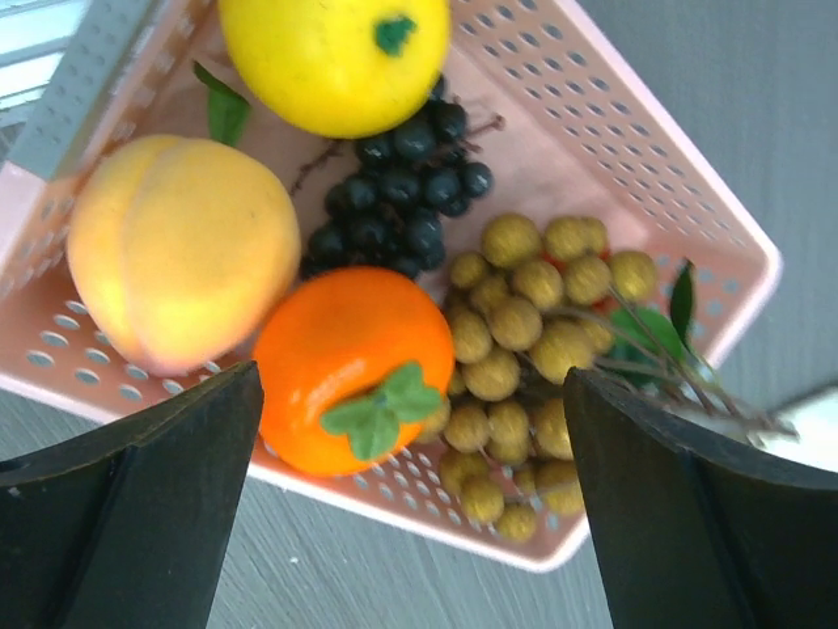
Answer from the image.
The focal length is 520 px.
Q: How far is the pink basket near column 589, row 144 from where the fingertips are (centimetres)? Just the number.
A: 17.6
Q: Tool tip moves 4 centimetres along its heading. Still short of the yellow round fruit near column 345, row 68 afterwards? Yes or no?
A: yes
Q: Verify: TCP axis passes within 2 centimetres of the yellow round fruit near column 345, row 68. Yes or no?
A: no
